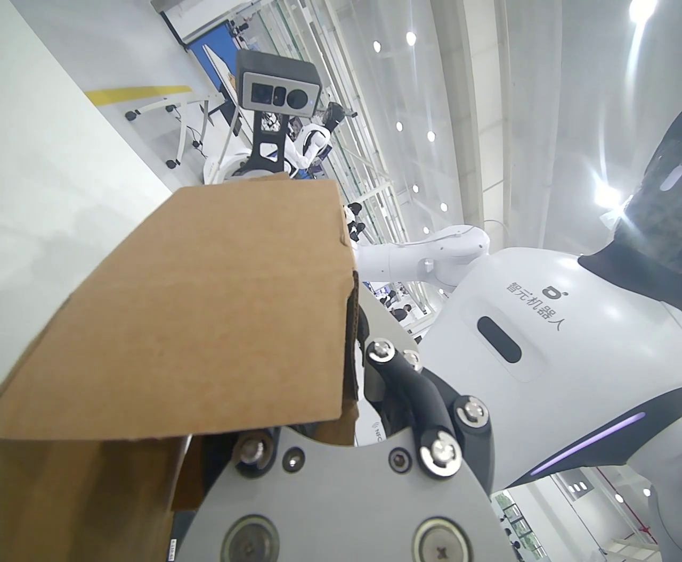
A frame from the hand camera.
The distance between the lens and point <569, 54> is 289 centimeters.
Going straight from point <569, 54> to point <275, 12> covers 471 centimeters.
The depth of point <297, 157> is 256 centimeters.
The camera depth at point <275, 12> is 417 centimeters.
Point <370, 182> lies at a distance from point <163, 116> of about 456 centimeters.
The real-world distance between point <290, 393> and point <616, 175> is approximately 488 centimeters.
In camera coordinates, point <163, 116> has a depth of 215 centimeters.
